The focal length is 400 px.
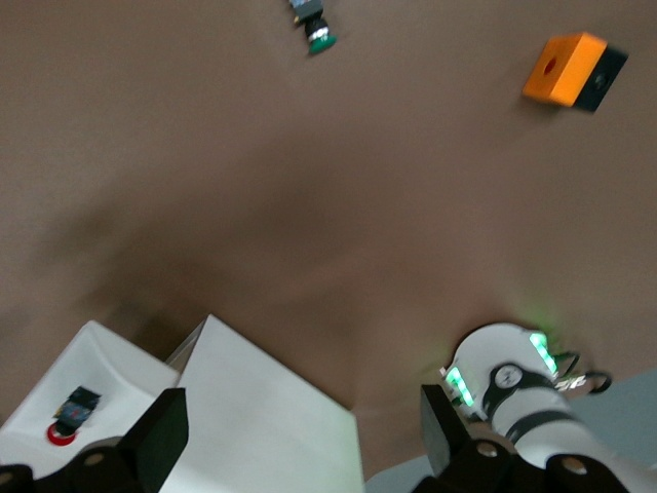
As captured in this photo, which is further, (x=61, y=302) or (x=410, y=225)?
(x=61, y=302)

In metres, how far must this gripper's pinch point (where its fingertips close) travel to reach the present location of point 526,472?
0.09

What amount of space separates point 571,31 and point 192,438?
2.284 feet

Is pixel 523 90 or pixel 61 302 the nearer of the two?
pixel 523 90

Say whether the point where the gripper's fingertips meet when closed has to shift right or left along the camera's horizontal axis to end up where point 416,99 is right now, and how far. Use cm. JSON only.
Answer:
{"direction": "right", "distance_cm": 12.8}

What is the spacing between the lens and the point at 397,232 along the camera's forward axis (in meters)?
0.63

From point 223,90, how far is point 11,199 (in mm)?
365

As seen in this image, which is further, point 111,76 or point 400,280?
point 400,280

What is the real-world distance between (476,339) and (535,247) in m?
0.18

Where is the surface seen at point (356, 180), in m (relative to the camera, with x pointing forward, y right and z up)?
(0.591, 0.038, 0.101)

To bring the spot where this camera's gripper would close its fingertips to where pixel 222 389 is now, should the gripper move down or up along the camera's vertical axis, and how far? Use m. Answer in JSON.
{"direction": "down", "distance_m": 0.138}

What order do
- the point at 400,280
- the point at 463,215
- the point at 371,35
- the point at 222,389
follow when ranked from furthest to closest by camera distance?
the point at 400,280, the point at 463,215, the point at 222,389, the point at 371,35

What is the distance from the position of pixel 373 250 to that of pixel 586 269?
1.196ft

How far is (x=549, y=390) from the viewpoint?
1.884ft

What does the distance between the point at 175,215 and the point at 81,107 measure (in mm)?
188

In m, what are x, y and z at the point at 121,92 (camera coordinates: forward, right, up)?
(0.533, -0.283, 0.210)

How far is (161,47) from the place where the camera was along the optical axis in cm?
51.2

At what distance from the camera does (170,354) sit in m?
0.71

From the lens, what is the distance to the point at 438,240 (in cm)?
63.4

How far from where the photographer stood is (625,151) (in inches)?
22.86

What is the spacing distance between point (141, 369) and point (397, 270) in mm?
400

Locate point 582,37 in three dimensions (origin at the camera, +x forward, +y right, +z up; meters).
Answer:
(0.452, 0.289, 0.242)

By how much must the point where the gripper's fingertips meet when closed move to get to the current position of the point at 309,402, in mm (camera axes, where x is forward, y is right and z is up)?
(525, -26, -208)

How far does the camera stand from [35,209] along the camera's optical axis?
59.6 centimetres

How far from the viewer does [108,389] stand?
1.793 ft

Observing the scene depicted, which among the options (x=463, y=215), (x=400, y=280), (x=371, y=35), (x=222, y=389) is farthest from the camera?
(x=400, y=280)

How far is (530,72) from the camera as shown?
0.53m
